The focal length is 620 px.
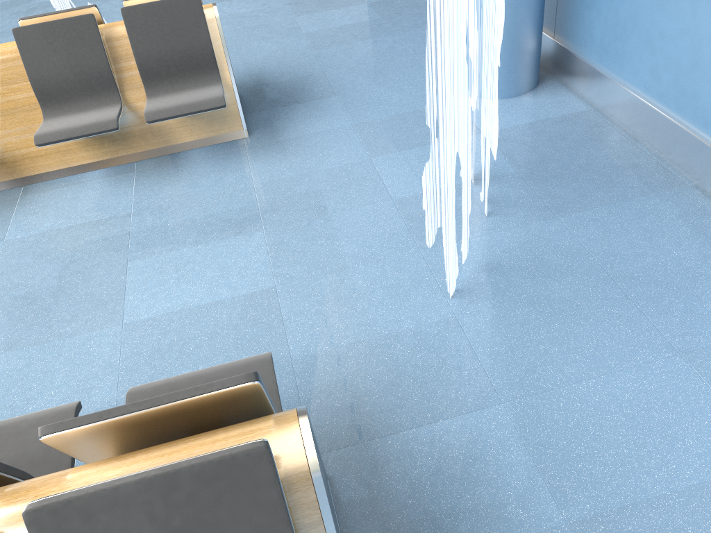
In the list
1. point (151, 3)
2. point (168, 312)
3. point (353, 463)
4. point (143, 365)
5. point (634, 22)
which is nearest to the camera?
point (353, 463)

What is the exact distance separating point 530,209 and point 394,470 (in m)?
1.67

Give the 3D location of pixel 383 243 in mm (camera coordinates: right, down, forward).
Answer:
(144, -115, 3151)

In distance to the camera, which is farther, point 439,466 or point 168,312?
point 168,312

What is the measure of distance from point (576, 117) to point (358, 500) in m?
2.88

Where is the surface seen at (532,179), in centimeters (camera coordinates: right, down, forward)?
(99, -49, 344)

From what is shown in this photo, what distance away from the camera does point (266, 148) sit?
4069 millimetres

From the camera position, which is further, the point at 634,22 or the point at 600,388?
the point at 634,22

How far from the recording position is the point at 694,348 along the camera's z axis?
2.42m

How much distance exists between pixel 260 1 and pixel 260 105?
8.55 ft

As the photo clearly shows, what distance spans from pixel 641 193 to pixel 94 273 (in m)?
2.91

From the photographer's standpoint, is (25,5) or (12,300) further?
(25,5)

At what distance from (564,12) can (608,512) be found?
3.35m

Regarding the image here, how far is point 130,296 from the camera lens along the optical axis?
120 inches

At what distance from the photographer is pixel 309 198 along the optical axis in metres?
3.55

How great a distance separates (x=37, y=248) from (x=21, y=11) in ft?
17.7

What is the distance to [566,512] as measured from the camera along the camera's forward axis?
198 centimetres

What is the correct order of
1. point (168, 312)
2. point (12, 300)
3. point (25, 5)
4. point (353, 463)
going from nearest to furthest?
point (353, 463) < point (168, 312) < point (12, 300) < point (25, 5)

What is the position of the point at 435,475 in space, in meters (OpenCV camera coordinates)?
(0.28, 0.72, 2.13)

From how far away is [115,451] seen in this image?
1542 mm

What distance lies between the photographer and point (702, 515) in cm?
192

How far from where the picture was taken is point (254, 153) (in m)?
4.04

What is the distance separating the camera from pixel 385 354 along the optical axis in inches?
101
